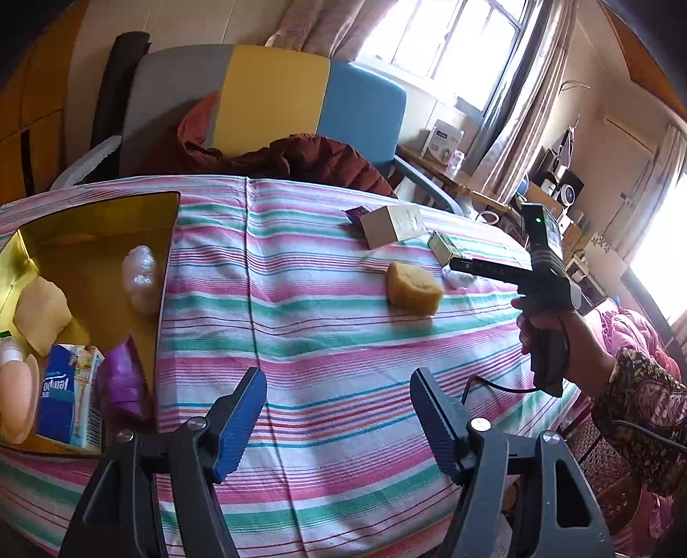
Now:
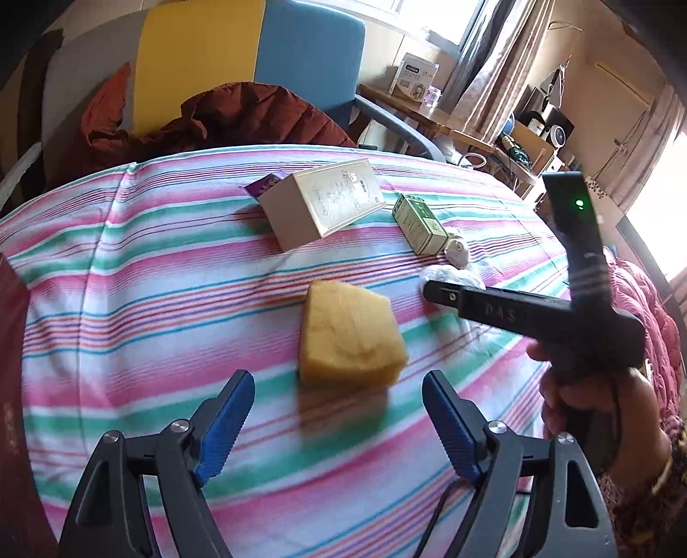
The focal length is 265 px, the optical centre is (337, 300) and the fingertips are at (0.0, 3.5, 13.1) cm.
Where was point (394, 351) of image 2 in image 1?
[438, 289]
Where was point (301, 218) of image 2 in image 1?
[388, 230]
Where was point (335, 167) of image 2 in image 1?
[404, 207]
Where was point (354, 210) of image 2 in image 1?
[411, 232]
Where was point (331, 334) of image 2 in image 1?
[408, 278]
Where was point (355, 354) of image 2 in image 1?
[420, 286]
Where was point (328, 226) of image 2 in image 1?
[400, 237]
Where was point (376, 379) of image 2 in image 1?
[429, 303]
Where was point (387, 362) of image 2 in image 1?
[434, 291]
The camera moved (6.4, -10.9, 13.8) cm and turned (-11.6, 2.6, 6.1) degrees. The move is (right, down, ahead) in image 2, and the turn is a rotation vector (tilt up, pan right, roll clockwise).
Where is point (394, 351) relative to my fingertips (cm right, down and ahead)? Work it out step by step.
Same point in image 1: (438, 289)
Lens distortion: small
Corrected for the turn = (438, 289) rotated by (11.6, -2.6, -6.1) degrees = (423, 224)
Disparity in y = 224 - 351 = -127 px
Pixels from centre = 224 - 300 = -76 px
Depth = (focal length × move down - pixels from centre × move ahead) / disparity = (265 × (-10.9) - (-76) × 13.8) / (-127) = (-2888.5 - (-1048.8)) / (-127) = -1839.7 / (-127) = 14.5 cm
Right of the camera = (x - centre x) × depth / focal length = (394 - 337) × 14.5 / 265 = 3.1 cm
Down from the camera = (y - centre y) × depth / focal length = (351 - 300) × 14.5 / 265 = 2.8 cm
From the fingertips = (right, down, depth) - fingertips = (3.1, 2.8, 14.5) - (0.0, 3.5, 13.1) = (3.1, -0.7, 1.4) cm
Between the fingers? no
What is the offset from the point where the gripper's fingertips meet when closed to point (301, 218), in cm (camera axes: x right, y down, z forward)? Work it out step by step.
Same point in image 1: (388, 230)
Lens distortion: too large to triangulate
Depth by eye ≈ 18.0 cm
Right of the camera ≈ -2.5 cm
Down from the camera ≈ -5.8 cm
From the fingertips = (right, down, depth) - fingertips = (-2.5, -5.8, 18.0) - (0.0, 3.5, 13.1) = (-2.5, -9.3, 4.9) cm
Between the fingers? no
